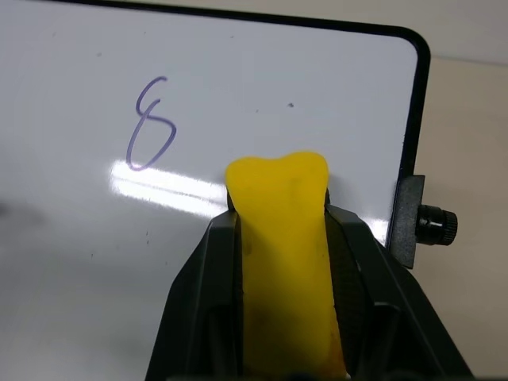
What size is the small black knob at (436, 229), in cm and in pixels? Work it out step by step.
Real span ≈ 1.2 cm
Edges: (435, 243), (439, 208)
Span in the image = √((439 - 435)² + (243 - 208)²) = 35 px
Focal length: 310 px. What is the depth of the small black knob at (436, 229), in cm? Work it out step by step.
Distance from the camera = focal length · real span / span in the image = 310 · 1.2 / 35 = 10.6 cm
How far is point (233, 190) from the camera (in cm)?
10.2
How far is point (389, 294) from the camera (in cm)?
6.3
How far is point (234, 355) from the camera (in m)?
0.068
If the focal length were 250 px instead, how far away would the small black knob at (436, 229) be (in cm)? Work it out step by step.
Distance from the camera = focal length · real span / span in the image = 250 · 1.2 / 35 = 8.6 cm
